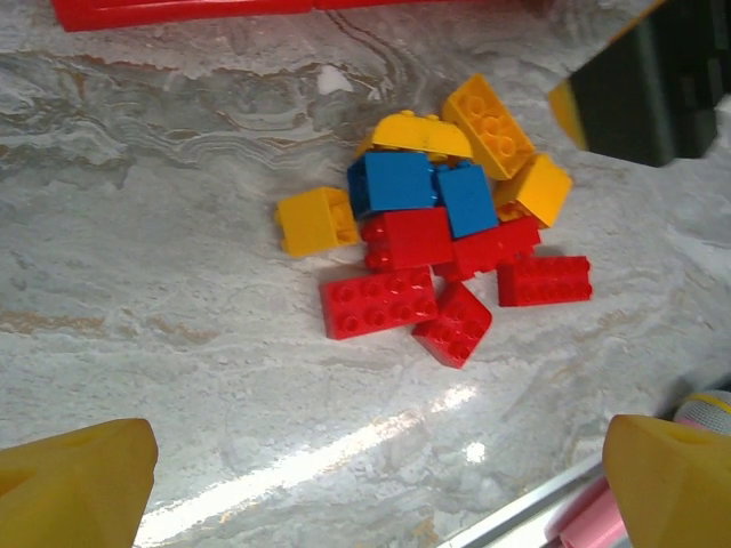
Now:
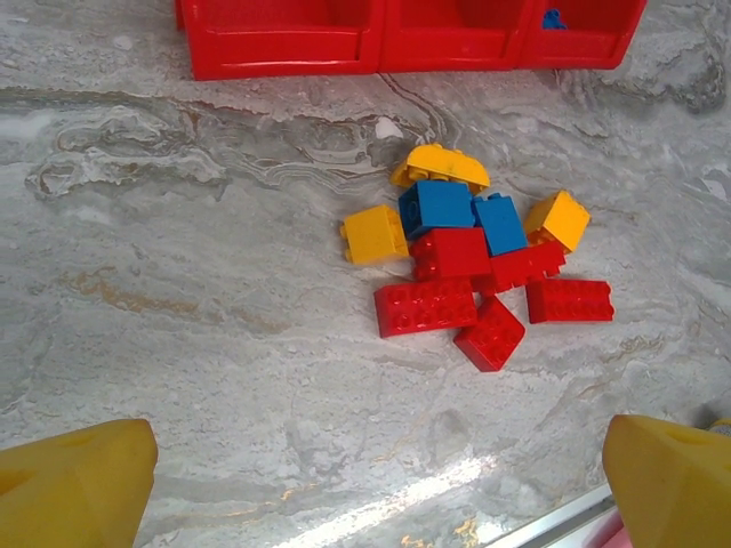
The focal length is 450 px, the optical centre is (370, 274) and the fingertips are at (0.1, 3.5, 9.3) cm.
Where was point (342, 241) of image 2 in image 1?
[278, 229]
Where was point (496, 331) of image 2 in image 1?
[458, 325]
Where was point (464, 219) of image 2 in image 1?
[422, 198]
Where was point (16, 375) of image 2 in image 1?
out of view
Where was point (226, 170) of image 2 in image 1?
[127, 148]
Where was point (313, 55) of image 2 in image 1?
out of view
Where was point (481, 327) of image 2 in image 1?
[441, 321]
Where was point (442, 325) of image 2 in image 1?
[397, 324]
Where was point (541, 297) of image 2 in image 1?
[512, 280]
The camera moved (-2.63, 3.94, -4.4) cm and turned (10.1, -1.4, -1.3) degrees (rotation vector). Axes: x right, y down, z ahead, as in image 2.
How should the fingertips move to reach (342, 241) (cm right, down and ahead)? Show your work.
Same point in image 1: (278, 229)
Lens distortion: small
With the camera's turn undone = (278, 229) rotated by (-10.1, 1.4, 1.3) degrees = (290, 307)
Disparity in y = 307 - 241 = 66 px
Pixels from centre = 307 - 274 = 33 px
Depth = (focal length * move down - pixels from centre * move ahead) / disparity = (450 * 3.94 - 33 * (-4.4)) / 66 = (1773 - (-145.2)) / 66 = 1918.2 / 66 = 29.1 cm
Right of the camera = (x - centre x) * depth / focal length = (342 - 370) * 29.1 / 450 = -1.8 cm
Down from the camera = (y - centre y) * depth / focal length = (241 - 274) * 29.1 / 450 = -2.1 cm
From the fingertips = (right, down, depth) - fingertips = (-1.8, -2.1, 29.1) - (0.1, 3.5, 9.3) = (-1.9, -5.6, 19.8) cm
Between the fingers? no
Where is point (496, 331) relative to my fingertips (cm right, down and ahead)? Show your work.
Same point in image 1: (458, 325)
Lens distortion: small
With the camera's turn undone = (458, 325) rotated by (-10.1, 1.4, 1.3) degrees = (471, 411)
Disparity in y = 411 - 331 = 80 px
Pixels from centre = 411 - 274 = 137 px
Depth = (focal length * move down - pixels from centre * move ahead) / disparity = (450 * 3.94 - 137 * (-4.4)) / 80 = (1773 - (-602.8)) / 80 = 2375.8 / 80 = 29.7 cm
Right of the camera = (x - centre x) * depth / focal length = (496 - 370) * 29.7 / 450 = 8.3 cm
Down from the camera = (y - centre y) * depth / focal length = (331 - 274) * 29.7 / 450 = 3.8 cm
From the fingertips = (right, down, depth) - fingertips = (8.3, 3.8, 29.7) - (0.1, 3.5, 9.3) = (8.2, 0.3, 20.4) cm
Between the fingers? no
